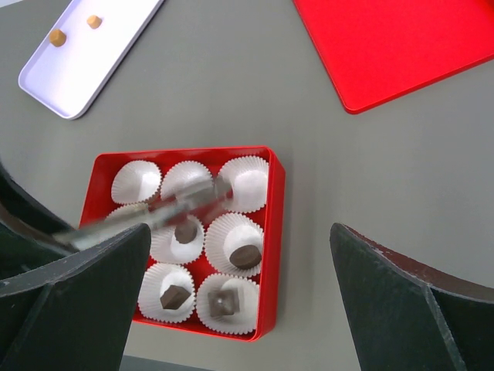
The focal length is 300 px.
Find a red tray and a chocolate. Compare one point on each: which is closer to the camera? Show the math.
Red tray: pixel (98, 205), depth ≈ 40.6 cm
Chocolate: pixel (172, 299), depth ≈ 35.0 cm
Compare the depths: 35.0 < 40.6
Answer: chocolate
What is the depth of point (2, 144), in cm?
57.8
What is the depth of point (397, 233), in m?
0.320
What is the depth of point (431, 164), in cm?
32.7
